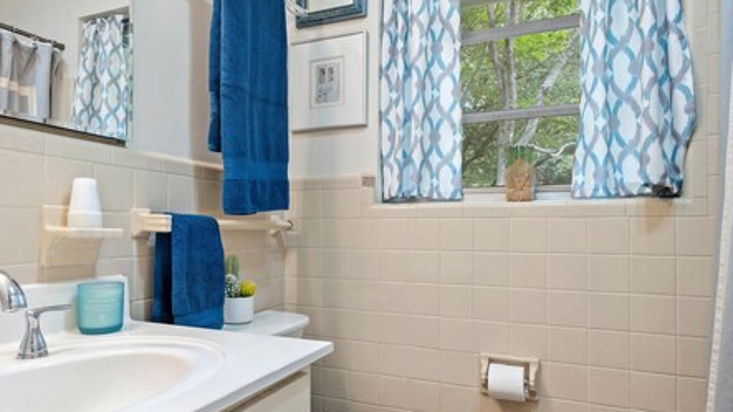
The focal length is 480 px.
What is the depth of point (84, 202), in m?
0.95
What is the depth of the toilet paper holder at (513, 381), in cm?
141.0
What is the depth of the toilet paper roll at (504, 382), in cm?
137.7
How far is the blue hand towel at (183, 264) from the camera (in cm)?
119.0
